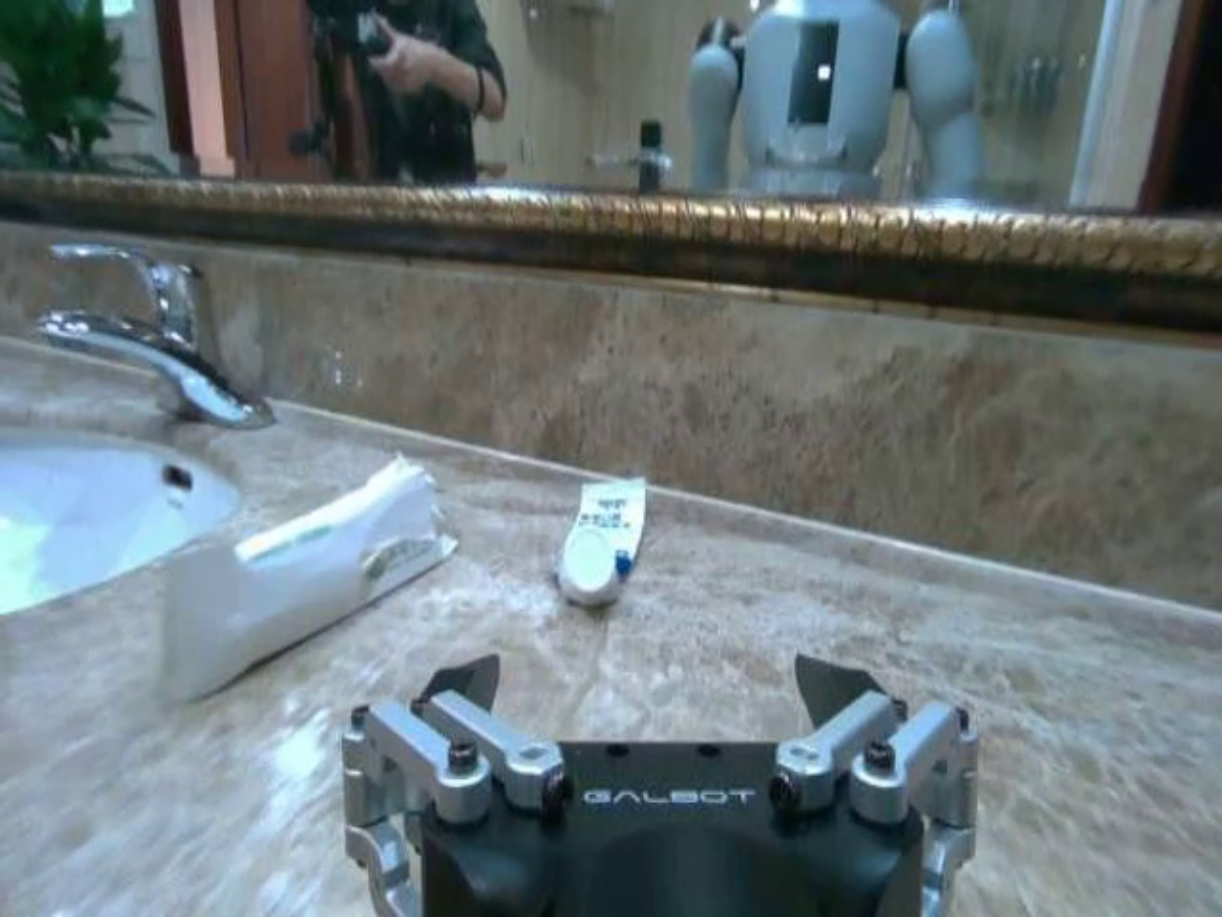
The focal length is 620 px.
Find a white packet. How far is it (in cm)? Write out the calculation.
Pixel: (287, 568)
Opposite edges: (160, 640), (435, 516)
Apparent size = sqrt((435 - 160)^2 + (640 - 516)^2) = 302 px
Real size: about 15.3 cm
Distance = focal length * real size / apparent size = 620 * 15.3 / 302 = 31.4 cm
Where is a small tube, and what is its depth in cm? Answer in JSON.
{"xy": [600, 541], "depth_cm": 35.0}
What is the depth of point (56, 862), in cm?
20.1
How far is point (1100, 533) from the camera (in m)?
0.401
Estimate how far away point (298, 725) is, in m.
0.261
